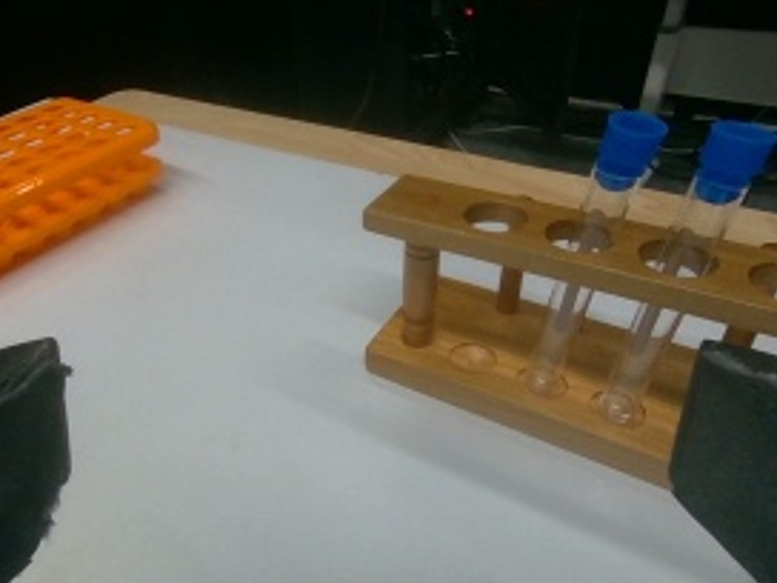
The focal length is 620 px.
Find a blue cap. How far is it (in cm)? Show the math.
Pixel: (635, 132)
Opposite edges: (607, 187), (644, 113)
Apparent span = √((644 - 607)² + (187 - 113)²) = 83 px
Actual span ≈ 2.4 cm
Depth = focal length · actual span / apparent span = 620 · 2.4 / 83 = 17.9 cm
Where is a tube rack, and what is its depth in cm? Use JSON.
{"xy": [455, 341], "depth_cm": 27.8}
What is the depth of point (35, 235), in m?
0.385
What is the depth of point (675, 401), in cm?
24.0
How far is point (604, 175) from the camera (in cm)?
19.0
